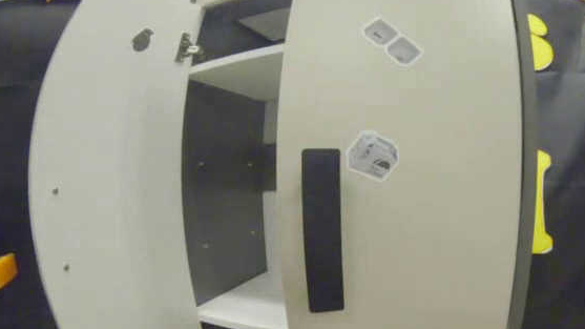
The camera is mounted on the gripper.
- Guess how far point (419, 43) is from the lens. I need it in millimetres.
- 298 mm
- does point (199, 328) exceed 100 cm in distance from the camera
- No
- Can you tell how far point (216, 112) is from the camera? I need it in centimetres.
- 62.7 cm
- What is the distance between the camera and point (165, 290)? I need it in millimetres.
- 476 mm
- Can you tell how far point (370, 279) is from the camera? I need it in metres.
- 0.276 m
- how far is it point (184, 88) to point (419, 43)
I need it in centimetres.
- 39.1 cm
